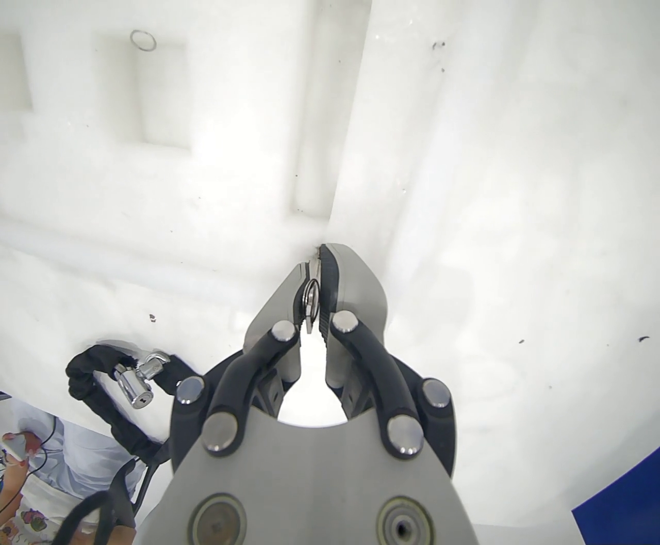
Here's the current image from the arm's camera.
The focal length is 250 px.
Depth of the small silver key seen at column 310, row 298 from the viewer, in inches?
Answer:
4.5 in
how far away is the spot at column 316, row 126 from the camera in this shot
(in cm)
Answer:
13.8 cm
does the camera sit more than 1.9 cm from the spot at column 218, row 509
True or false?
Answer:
True
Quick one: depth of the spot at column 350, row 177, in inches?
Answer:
5.7 in
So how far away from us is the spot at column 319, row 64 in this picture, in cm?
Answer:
12.4 cm
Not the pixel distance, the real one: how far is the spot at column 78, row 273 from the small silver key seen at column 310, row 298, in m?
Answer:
0.234 m
